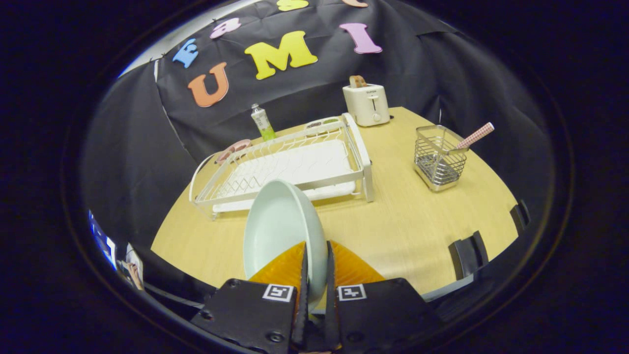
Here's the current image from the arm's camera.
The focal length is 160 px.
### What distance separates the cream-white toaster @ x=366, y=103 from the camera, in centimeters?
45.5 cm

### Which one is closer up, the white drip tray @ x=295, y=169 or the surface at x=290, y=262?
the surface at x=290, y=262

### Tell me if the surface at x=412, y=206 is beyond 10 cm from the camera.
yes

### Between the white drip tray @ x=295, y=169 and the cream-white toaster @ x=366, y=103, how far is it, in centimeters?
34.8 cm

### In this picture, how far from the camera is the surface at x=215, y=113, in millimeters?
728 mm

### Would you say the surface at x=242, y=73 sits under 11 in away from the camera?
no

